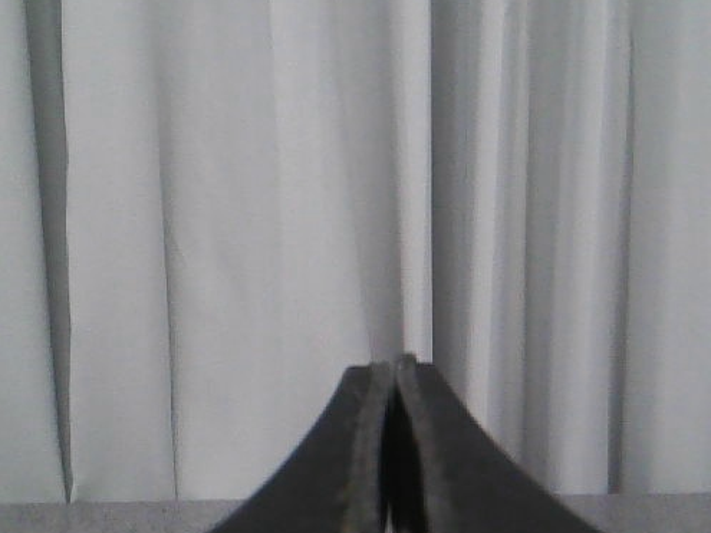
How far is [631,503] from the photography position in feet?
2.10

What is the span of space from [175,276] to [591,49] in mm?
445

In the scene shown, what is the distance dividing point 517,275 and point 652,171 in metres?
0.17

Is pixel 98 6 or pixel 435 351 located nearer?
pixel 98 6

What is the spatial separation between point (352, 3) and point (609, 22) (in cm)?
24.4

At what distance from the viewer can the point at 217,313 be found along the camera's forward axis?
658mm

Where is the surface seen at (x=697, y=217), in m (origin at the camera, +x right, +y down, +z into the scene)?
(0.336, -0.048, 0.679)

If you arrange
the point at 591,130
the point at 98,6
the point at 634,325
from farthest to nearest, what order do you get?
the point at 634,325
the point at 591,130
the point at 98,6

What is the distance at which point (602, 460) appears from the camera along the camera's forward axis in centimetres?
68.7

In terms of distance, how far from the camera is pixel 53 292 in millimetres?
648

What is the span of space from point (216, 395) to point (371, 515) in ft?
1.96

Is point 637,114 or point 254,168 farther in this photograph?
point 637,114

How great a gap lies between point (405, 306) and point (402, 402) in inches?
21.80

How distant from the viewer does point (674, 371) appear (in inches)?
27.20

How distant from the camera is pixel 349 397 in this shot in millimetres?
109

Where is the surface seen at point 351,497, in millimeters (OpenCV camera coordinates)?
(0, 25, 77)

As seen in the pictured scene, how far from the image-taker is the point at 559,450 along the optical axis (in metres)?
0.69

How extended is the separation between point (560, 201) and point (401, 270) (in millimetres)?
173

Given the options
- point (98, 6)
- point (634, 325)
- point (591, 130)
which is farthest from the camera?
point (634, 325)

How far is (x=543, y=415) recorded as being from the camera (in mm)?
697

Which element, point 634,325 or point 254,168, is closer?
point 254,168

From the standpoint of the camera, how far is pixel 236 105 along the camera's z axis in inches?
25.67

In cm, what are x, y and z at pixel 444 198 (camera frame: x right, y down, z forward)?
(8.7, -6.6, 68.6)
